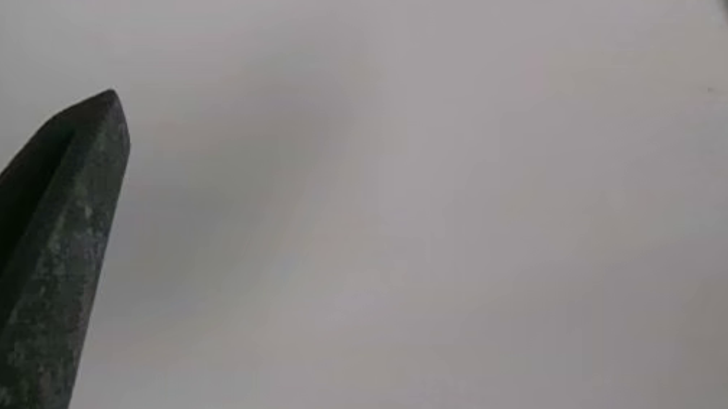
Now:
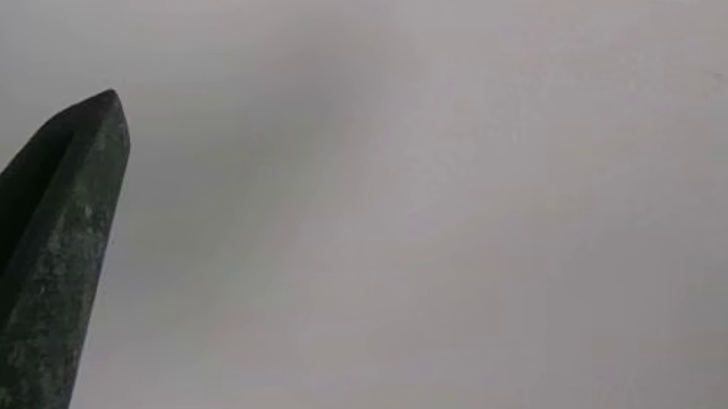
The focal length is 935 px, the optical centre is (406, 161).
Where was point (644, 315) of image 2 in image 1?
[645, 319]
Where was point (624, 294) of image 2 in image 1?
[625, 298]
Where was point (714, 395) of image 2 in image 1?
[713, 397]
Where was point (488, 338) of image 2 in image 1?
[495, 342]
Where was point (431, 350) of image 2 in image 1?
[440, 354]
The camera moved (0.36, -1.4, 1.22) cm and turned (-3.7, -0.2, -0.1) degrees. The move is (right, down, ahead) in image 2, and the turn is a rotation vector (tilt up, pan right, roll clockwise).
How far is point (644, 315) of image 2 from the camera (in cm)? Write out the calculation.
Match in image 1: (645, 319)
Lens distortion: small
Corrected for the turn = (645, 319) rotated by (3.7, 0.2, 0.1) degrees = (646, 258)
Disparity in y = 258 − 315 = -57 px
Pixels from centre = 258 − 161 = 97 px
Depth = (focal length × move down − pixels from centre × move ahead) ÷ disparity = (935 × (-1.4) − 97 × 1.22) ÷ (-57) = (-1309 − 118.34) ÷ (-57) = -1427.34 ÷ (-57) = 25.0 cm
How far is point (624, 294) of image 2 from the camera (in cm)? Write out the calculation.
Match in image 1: (625, 298)
Lens distortion: small
Corrected for the turn = (625, 298) rotated by (3.7, 0.2, 0.1) degrees = (627, 237)
Disparity in y = 237 − 294 = -57 px
Pixels from centre = 237 − 161 = 76 px
Depth = (focal length × move down − pixels from centre × move ahead) ÷ disparity = (935 × (-1.4) − 76 × 1.22) ÷ (-57) = (-1309 − 92.72) ÷ (-57) = -1401.72 ÷ (-57) = 24.6 cm
